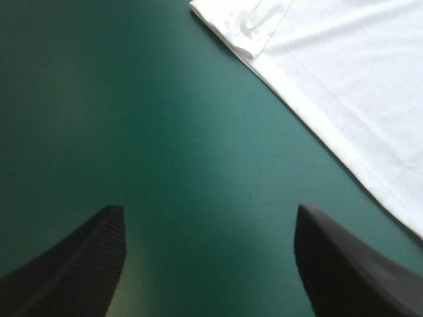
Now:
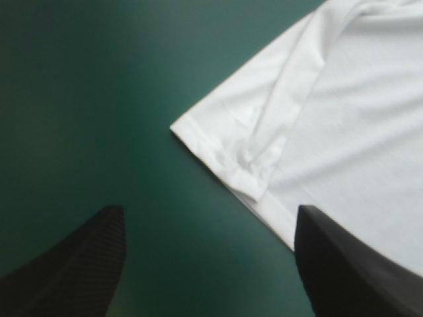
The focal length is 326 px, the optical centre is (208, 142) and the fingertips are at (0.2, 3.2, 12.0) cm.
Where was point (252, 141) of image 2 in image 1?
[254, 14]
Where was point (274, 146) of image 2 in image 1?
[271, 19]
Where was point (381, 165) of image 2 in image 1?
[356, 38]
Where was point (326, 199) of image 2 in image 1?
[309, 61]
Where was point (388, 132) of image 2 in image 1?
[365, 13]
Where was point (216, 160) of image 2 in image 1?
[224, 24]
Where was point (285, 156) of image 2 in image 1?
[279, 28]
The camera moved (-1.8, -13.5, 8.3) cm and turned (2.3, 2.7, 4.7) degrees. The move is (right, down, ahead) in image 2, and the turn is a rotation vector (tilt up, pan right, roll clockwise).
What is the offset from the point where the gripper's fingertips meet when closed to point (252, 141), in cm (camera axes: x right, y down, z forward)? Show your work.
In image 1: (254, 14)
Lens distortion: small
Corrected for the turn = (254, 14) rotated by (-2.3, -2.7, -4.7) degrees = (228, 27)
Disparity in y = 27 - 141 = -114 px
Pixels from centre = 27 - 142 = -115 px
Depth = (focal length * move down - pixels from centre * move ahead) / disparity = (326 * (-13.5) - (-115) * 8.3) / (-114) = (-4401 - (-954.5)) / (-114) = -3446.5 / (-114) = 30.2 cm
Right of the camera = (x - centre x) * depth / focal length = (252 - 208) * 30.2 / 326 = 4.1 cm
Down from the camera = (y - centre y) * depth / focal length = (141 - 142) * 30.2 / 326 = -0.1 cm
From the fingertips = (right, down, depth) - fingertips = (4.1, -0.1, 30.2) - (0.2, 3.2, 12.0) = (3.9, -3.3, 18.2) cm
Between the fingers? no
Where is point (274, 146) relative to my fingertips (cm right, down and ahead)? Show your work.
In image 1: (271, 19)
Lens distortion: small
Corrected for the turn = (271, 19) rotated by (-2.3, -2.7, -4.7) degrees = (245, 31)
Disparity in y = 31 - 146 = -115 px
Pixels from centre = 31 - 142 = -111 px
Depth = (focal length * move down - pixels from centre * move ahead) / disparity = (326 * (-13.5) - (-111) * 8.3) / (-115) = (-4401 - (-921.3)) / (-115) = -3479.7 / (-115) = 30.3 cm
Right of the camera = (x - centre x) * depth / focal length = (274 - 208) * 30.3 / 326 = 6.1 cm
Down from the camera = (y - centre y) * depth / focal length = (146 - 142) * 30.3 / 326 = 0.4 cm
From the fingertips = (right, down, depth) - fingertips = (6.1, 0.4, 30.3) - (0.2, 3.2, 12.0) = (5.9, -2.8, 18.3) cm
Between the fingers? no
